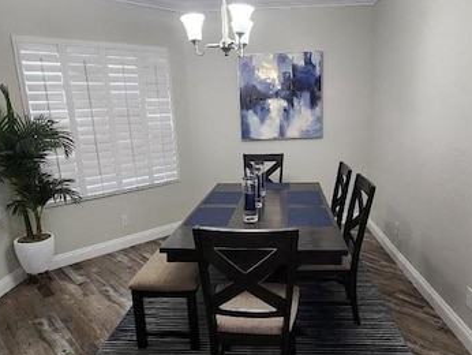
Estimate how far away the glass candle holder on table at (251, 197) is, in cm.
240.3
